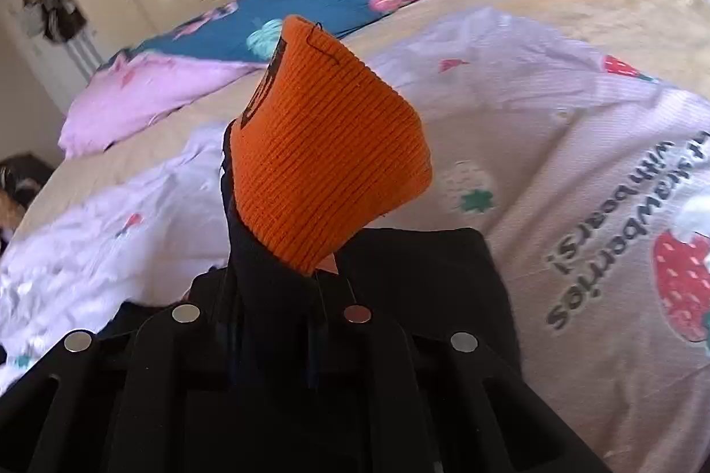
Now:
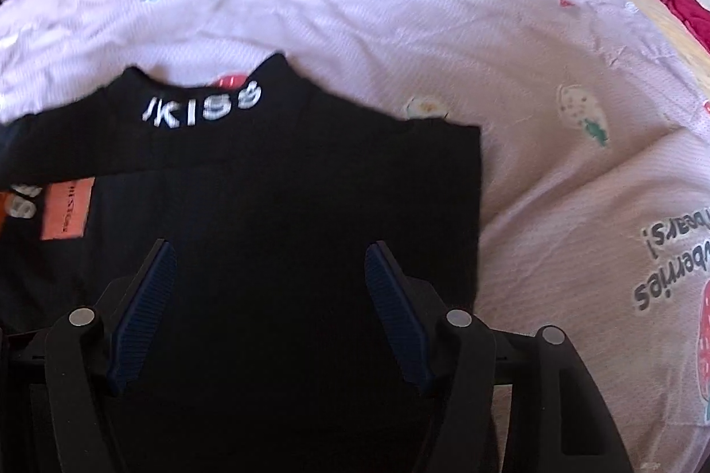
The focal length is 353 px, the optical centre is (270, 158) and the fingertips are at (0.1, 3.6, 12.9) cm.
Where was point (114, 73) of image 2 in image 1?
[116, 308]
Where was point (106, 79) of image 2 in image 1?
[112, 313]
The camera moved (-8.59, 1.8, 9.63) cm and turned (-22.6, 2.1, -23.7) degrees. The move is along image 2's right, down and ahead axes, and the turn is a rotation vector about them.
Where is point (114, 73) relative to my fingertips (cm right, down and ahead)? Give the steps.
In image 1: (116, 308)
Lens distortion: too large to triangulate
Depth ≈ 30.8 cm
Right of the camera ≈ -14.9 cm
Down from the camera ≈ -8.2 cm
Offset = (right, down, depth) - fingertips = (-14.9, -8.2, 30.8) - (0.1, 3.6, 12.9) = (-15.0, -11.8, 17.9) cm
If I closed now, would that point be between the fingertips? no
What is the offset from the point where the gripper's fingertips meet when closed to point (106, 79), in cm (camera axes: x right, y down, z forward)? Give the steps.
In image 1: (112, 313)
Lens distortion: too large to triangulate
Depth ≈ 30.5 cm
Right of the camera ≈ -15.7 cm
Down from the camera ≈ -7.5 cm
Offset = (right, down, depth) - fingertips = (-15.7, -7.5, 30.5) - (0.1, 3.6, 12.9) = (-15.8, -11.1, 17.6) cm
If I closed now, would that point be between the fingertips? no
